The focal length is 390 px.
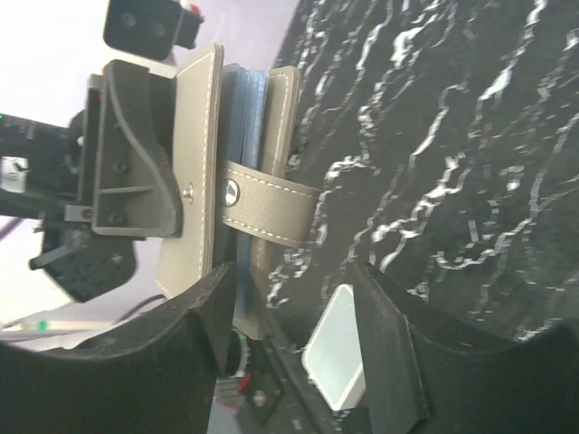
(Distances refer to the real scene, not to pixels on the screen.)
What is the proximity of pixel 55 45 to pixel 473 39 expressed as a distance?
1.718ft

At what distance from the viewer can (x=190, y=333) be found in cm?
8.5

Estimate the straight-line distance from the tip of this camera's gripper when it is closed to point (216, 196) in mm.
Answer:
41

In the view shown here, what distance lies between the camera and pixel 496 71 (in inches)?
12.18

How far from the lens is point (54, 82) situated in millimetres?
558

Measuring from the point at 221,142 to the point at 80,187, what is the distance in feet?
0.461

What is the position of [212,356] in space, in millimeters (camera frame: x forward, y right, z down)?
(96, -19, 34)

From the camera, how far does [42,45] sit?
0.531 m

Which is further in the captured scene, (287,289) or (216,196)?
(287,289)

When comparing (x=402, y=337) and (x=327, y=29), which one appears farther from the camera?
(x=327, y=29)

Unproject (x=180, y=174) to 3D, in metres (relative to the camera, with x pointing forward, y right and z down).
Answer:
(0.177, -0.049, -0.019)

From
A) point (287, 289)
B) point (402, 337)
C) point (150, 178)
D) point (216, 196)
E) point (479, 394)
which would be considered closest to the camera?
point (479, 394)

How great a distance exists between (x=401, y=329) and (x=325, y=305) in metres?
0.358

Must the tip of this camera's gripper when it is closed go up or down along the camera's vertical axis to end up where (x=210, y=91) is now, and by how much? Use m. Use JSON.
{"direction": "up", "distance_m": 0.061}

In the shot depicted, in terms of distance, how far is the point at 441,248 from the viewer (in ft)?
1.066

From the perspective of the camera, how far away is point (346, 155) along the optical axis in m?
0.442

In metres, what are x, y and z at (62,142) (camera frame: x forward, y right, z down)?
(0.281, -0.161, -0.053)

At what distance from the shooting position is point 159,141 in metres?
0.212

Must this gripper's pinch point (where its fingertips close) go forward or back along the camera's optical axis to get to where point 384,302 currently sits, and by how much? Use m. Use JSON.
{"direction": "back", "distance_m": 0.052}

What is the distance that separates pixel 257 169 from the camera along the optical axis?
0.475 feet

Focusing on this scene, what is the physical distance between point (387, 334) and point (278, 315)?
0.431m

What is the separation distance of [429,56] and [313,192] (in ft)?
0.989

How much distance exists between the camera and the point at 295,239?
13.4cm

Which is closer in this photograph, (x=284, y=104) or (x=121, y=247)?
(x=284, y=104)

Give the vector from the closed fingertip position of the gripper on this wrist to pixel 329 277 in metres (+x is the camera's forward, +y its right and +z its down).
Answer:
(0.282, 0.042, 0.046)

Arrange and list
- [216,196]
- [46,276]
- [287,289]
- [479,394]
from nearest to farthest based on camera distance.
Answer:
[479,394]
[216,196]
[46,276]
[287,289]

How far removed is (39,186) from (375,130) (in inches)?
12.03
